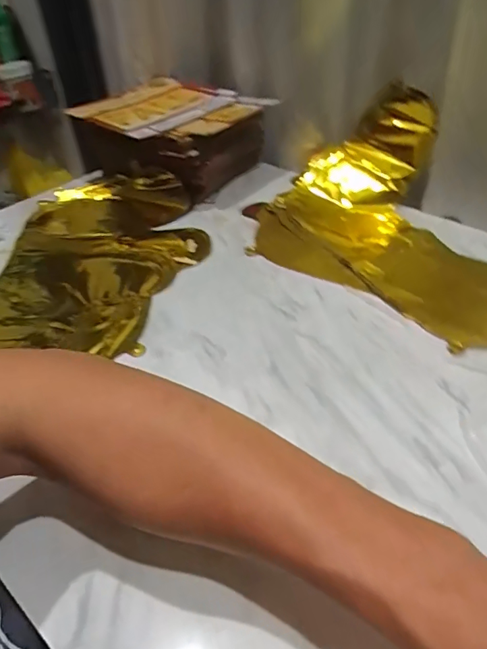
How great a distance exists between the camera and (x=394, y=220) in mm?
624

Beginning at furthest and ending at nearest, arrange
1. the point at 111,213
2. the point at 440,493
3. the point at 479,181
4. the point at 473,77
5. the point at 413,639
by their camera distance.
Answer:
the point at 111,213 > the point at 479,181 > the point at 473,77 > the point at 440,493 > the point at 413,639

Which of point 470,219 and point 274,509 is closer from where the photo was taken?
point 274,509

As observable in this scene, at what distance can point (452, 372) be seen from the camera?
0.404m

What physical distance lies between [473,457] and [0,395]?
0.318 metres

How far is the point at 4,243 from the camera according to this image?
1.960ft

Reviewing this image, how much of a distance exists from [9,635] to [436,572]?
17.09 inches

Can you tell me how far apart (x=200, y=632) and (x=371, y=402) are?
0.210m

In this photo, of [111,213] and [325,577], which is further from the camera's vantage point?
[111,213]

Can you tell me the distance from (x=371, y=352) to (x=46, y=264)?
397 millimetres

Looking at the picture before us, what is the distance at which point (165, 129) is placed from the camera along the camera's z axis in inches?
24.30

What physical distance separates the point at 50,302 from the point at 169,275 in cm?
13.3

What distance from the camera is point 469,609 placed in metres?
0.188

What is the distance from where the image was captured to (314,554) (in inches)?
7.93

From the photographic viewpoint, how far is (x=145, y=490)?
227mm

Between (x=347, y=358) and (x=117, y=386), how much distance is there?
9.39 inches

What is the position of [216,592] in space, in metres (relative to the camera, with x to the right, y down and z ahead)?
(-0.016, 0.164, 0.282)

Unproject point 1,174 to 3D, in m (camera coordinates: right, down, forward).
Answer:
(-0.570, -0.352, 1.083)

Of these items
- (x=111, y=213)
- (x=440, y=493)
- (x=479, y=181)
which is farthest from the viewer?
(x=111, y=213)

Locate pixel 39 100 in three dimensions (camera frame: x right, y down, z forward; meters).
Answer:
(-0.457, -0.503, 1.027)

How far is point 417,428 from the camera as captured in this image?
35.9 centimetres

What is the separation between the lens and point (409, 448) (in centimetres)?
34.7

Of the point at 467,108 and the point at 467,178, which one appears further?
the point at 467,178
